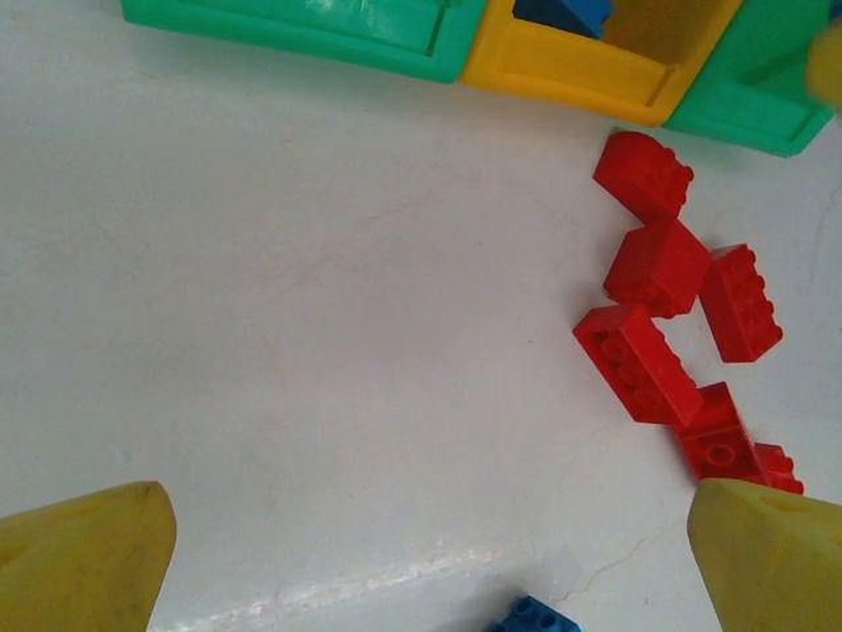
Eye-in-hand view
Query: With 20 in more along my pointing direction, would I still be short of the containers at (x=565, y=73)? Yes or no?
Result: no
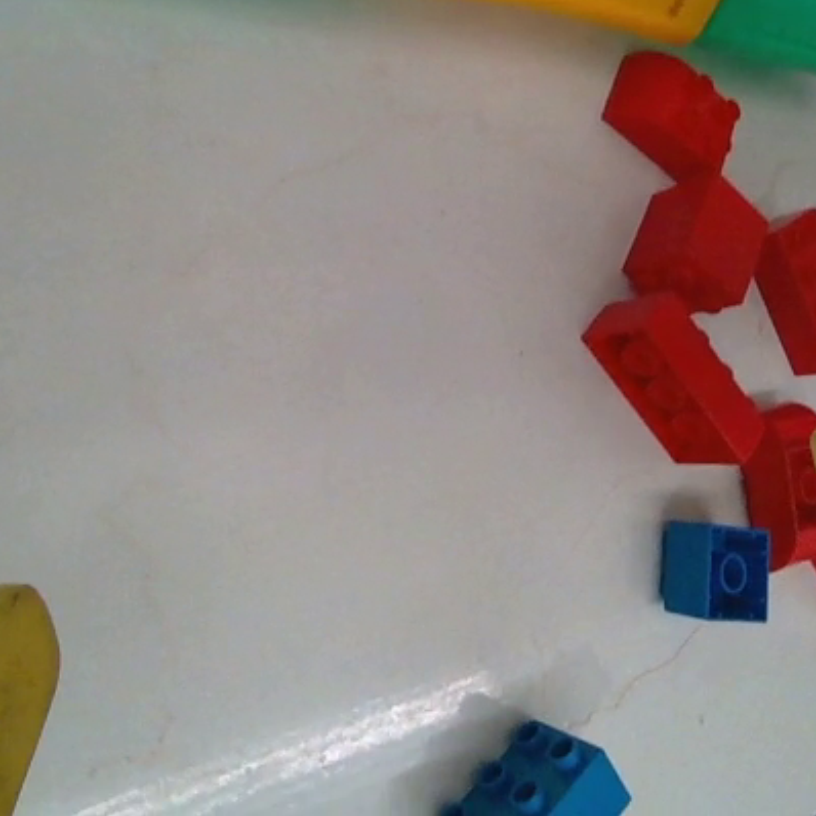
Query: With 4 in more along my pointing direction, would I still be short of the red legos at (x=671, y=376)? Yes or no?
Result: yes
